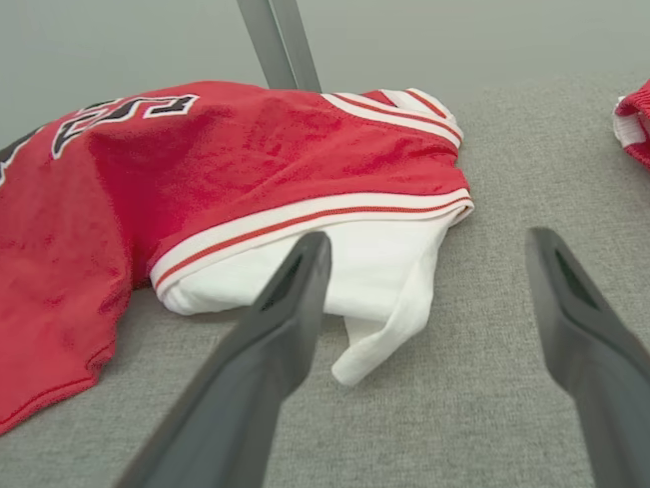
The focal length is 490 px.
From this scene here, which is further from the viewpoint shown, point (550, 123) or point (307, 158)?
point (550, 123)

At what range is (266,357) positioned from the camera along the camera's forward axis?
81 millimetres

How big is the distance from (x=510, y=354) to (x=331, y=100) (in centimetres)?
19.1

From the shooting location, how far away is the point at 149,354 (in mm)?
234

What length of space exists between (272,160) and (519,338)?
0.146 m

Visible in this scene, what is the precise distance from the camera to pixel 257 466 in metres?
0.075

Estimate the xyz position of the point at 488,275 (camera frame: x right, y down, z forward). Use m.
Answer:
(0.073, 0.015, 0.214)

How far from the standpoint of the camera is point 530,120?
30.9cm

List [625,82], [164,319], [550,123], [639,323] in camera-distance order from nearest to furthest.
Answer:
[639,323] < [164,319] < [550,123] < [625,82]

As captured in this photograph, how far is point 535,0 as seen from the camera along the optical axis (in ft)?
1.865

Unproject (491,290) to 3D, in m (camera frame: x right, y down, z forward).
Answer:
(0.072, 0.021, 0.208)

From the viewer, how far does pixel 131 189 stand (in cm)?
24.5

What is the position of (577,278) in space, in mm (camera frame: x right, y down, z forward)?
(45, 7, 84)

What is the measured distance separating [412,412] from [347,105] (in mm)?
190

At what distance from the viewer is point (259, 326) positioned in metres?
0.086

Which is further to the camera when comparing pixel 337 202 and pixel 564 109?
pixel 564 109

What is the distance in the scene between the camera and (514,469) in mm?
156

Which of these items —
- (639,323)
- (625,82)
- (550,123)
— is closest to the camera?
(639,323)

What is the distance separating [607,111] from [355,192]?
7.46 inches

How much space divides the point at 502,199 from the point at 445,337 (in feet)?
0.303

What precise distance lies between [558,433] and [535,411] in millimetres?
10

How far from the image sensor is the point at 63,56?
74.0cm

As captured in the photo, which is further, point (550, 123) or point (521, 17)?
point (521, 17)
